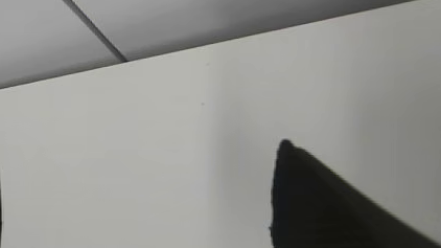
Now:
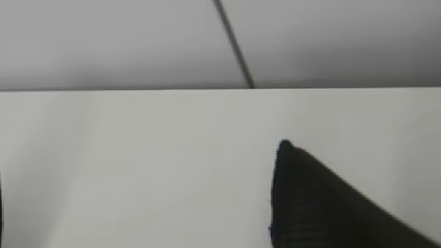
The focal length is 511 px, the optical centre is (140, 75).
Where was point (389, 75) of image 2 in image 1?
[242, 22]
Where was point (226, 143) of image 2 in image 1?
[101, 125]
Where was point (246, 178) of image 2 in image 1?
[124, 156]
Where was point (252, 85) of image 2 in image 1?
[122, 56]
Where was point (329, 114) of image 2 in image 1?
[191, 75]
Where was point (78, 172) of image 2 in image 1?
out of view
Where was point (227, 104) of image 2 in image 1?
[97, 84]
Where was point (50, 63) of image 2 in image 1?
out of view
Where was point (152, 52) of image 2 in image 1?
[13, 46]
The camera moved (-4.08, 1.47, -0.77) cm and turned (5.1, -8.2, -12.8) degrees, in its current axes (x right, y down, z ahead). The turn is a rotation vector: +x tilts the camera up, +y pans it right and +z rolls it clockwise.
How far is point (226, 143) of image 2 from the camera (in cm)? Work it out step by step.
In image 1: (101, 125)
Lens distortion: small
With the camera's turn undone = (101, 125) rotated by (-5.1, 8.2, 12.8) degrees = (158, 169)
Shift in x = 158 − 226 = -68 px
Pixels from centre = 158 − 140 = 18 px
Depth = (focal length × move right − pixels from centre × move ahead) / shift = (511 × (-4.08) − 18 × (-0.77)) / (-68) = (-2084.88 − (-13.86)) / (-68) = -2071.02 / (-68) = 30.5 cm
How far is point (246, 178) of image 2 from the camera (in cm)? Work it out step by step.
In image 1: (124, 156)
Lens distortion: small
With the camera's turn undone = (124, 156) rotated by (-5.1, 8.2, 12.8) degrees = (174, 206)
Shift in x = 174 − 246 = -72 px
Pixels from centre = 174 − 140 = 34 px
Depth = (focal length × move right − pixels from centre × move ahead) / shift = (511 × (-4.08) − 34 × (-0.77)) / (-72) = (-2084.88 − (-26.18)) / (-72) = -2058.7 / (-72) = 28.6 cm
